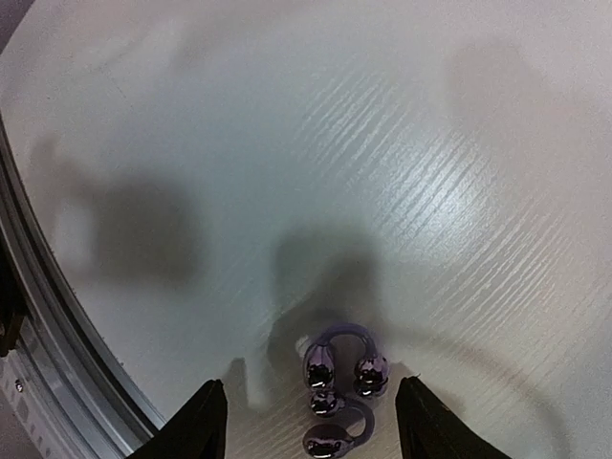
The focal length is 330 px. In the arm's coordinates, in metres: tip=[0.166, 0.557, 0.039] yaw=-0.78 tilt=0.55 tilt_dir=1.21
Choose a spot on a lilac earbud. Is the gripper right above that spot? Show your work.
Lilac earbud: at (326, 440)
Where the gripper would land: (320, 381)
Offset right in the picture ≈ 0.001 m
Offset up in the picture ≈ -0.025 m
Picture right, in the arm's axes = (cos(yaw), sin(yaw)) = (cos(-0.78), sin(-0.78)) = (0.711, -0.703)
Picture up, in the arm's axes = (-sin(yaw), cos(yaw)) = (0.703, 0.711)
Move = offset right × picture right + offset up × picture up = 0.001 × (0.711, -0.703) + (-0.025) × (0.703, 0.711) = (-0.017, -0.018) m
Target = tip + move = (0.166, 0.557) + (-0.017, -0.018) = (0.149, 0.539) m
Length of the move = √((-0.017)² + (-0.018)²) = 0.025 m
Lined up (within 0.02 m)? 0.025 ≥ 0.02, so no
